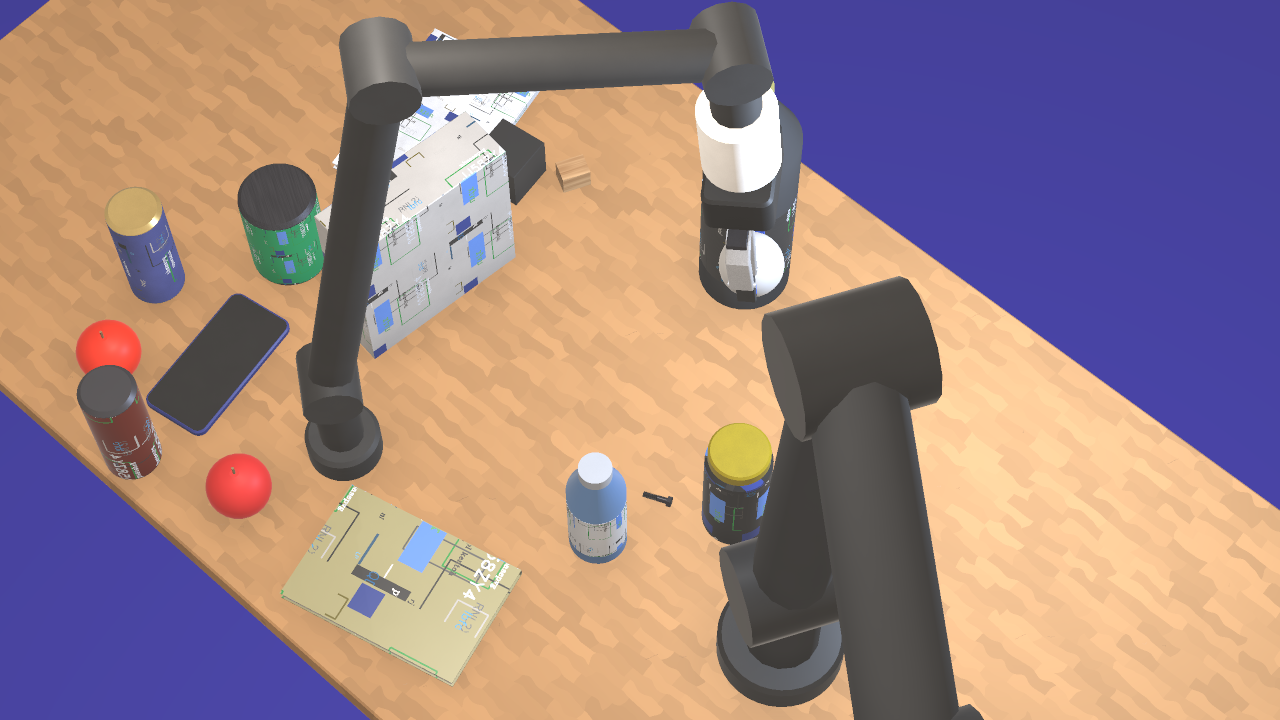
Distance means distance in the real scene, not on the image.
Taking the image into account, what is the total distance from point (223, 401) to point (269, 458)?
0.073 m

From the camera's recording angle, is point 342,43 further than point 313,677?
No

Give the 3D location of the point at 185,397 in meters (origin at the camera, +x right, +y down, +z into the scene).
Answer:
(-0.427, 0.035, 2.252)

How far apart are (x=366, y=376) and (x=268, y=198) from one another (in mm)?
191

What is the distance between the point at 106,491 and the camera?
3.080 m

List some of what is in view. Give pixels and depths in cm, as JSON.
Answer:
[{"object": "can", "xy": [145, 244], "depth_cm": 221.2}, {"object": "phone", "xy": [218, 364], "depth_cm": 226.9}]

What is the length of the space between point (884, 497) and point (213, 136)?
1109 millimetres

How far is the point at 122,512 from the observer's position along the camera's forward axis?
10.059 ft

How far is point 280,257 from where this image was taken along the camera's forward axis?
2.268 m

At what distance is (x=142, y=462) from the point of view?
2.195 meters

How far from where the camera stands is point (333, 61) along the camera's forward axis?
8.022ft

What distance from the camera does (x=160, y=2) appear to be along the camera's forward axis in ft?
8.139

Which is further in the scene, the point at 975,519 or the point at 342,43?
the point at 975,519

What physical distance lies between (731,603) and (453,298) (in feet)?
1.505

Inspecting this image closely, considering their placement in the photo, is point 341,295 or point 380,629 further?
point 380,629

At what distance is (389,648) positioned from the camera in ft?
6.990

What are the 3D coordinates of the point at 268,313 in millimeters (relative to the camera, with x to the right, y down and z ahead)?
(-356, -45, 2295)

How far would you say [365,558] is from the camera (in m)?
2.172
